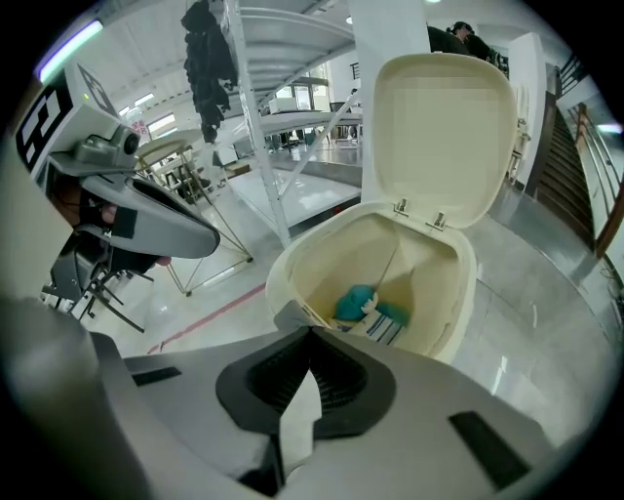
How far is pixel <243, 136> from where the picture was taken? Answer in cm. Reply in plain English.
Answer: I'd estimate 45.1 cm.
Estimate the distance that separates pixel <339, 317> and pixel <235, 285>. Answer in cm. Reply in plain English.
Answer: ~56.0 cm
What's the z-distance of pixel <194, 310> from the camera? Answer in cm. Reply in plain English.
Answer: Looks like 59.1 cm.
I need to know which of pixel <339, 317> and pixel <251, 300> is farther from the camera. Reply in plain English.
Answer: Pixel <251, 300> lies farther out.
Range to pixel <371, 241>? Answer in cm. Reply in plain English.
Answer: Roughly 29.7 cm.
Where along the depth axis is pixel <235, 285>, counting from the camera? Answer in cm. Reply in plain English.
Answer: Approximately 68.5 cm.
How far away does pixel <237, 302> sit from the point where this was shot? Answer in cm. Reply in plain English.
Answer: Approximately 61.2 cm.
